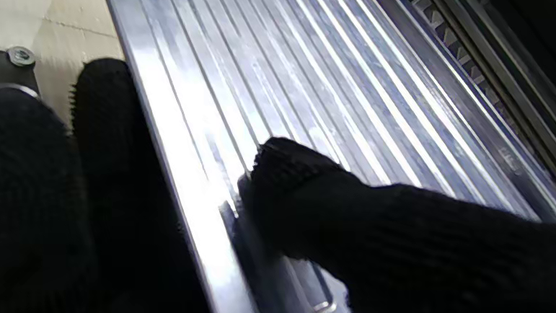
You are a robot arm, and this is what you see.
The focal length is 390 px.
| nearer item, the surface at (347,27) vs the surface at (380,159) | The surface at (380,159). |
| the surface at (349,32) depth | 18cm. |
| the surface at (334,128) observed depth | 15cm. |
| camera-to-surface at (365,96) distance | 16cm. |
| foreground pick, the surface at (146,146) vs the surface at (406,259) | The surface at (406,259). |
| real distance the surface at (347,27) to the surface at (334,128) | 6cm. |
